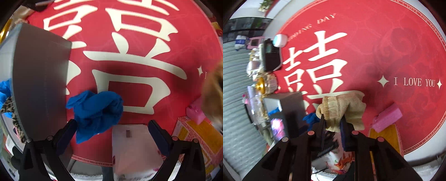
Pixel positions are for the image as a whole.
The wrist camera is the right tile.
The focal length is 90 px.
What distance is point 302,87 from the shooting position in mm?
306

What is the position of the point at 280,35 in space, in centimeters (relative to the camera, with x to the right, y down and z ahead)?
(-22.6, -25.6, 25.2)

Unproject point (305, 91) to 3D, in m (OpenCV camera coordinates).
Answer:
(-0.097, -0.011, 0.303)

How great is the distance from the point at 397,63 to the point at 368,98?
117 mm

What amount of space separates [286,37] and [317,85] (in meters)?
0.276

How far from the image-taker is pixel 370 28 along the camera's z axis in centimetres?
15.3

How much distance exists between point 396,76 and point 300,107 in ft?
1.076

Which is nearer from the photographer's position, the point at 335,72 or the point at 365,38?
the point at 365,38

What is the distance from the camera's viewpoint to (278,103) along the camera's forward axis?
23.8 cm

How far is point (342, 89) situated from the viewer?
0.235 metres

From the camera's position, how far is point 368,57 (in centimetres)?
18.1

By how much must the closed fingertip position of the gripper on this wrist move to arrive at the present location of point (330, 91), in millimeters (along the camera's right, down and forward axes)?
(-6, -47, 125)

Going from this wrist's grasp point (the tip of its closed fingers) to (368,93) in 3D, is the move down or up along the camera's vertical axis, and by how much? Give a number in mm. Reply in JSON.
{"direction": "up", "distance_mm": 39}

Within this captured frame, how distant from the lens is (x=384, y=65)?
0.168 meters

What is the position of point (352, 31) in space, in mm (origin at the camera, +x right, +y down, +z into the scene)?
(54, -166, 176)

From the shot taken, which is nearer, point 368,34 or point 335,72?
point 368,34

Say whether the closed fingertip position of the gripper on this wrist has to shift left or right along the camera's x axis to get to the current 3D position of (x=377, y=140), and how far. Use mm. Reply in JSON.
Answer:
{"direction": "right", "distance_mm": 41}

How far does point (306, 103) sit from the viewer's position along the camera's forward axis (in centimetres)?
31.6

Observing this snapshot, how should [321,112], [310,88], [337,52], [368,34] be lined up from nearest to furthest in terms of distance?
[321,112]
[368,34]
[337,52]
[310,88]

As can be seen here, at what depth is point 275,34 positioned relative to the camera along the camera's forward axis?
334mm

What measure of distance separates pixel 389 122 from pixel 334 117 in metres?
0.129

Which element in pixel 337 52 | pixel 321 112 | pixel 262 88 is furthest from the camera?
pixel 262 88

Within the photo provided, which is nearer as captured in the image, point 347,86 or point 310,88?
point 347,86

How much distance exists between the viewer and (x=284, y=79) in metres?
0.352

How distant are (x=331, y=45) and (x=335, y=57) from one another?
0.039 meters

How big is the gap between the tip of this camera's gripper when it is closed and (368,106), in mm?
125

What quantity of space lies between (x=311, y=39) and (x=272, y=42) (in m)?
0.235
